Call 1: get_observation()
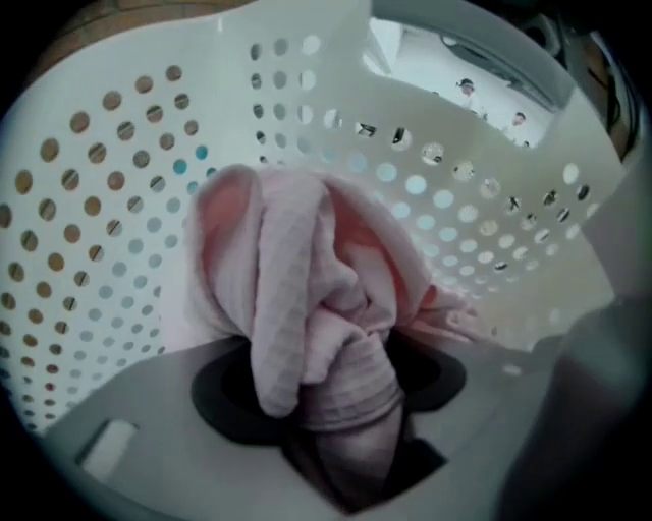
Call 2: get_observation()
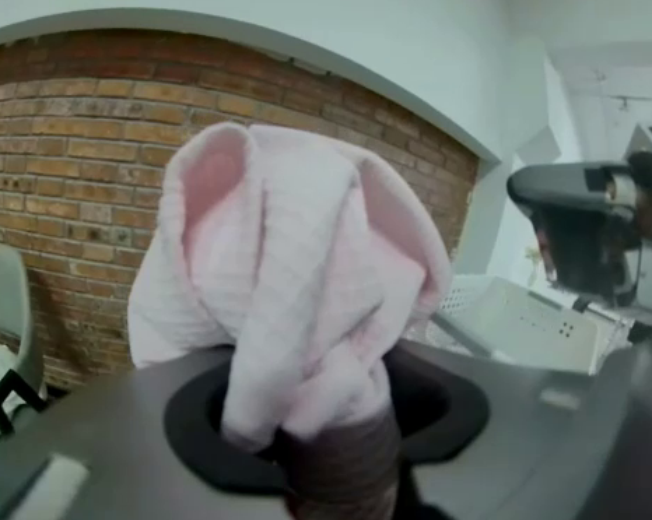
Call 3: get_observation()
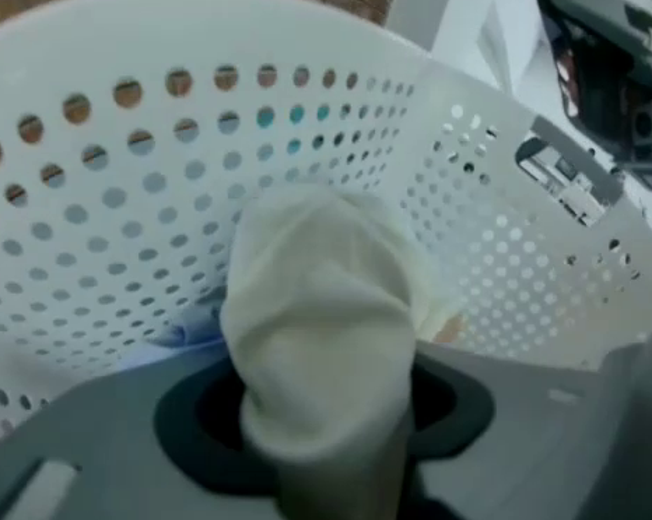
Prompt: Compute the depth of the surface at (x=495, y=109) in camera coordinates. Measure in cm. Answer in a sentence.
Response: The surface at (x=495, y=109) has a depth from the camera of 10.2cm.

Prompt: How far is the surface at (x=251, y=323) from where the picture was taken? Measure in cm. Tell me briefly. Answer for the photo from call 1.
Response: From the lens, the surface at (x=251, y=323) is about 7.9cm away.

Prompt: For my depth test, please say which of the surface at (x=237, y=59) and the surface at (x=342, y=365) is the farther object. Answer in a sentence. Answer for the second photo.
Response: Out of the surface at (x=237, y=59) and the surface at (x=342, y=365), the one further from the camera is the surface at (x=237, y=59).

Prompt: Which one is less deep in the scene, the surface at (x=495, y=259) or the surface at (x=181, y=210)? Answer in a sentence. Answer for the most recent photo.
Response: Of the surface at (x=181, y=210) and the surface at (x=495, y=259), the one nearer the lens is the surface at (x=181, y=210).

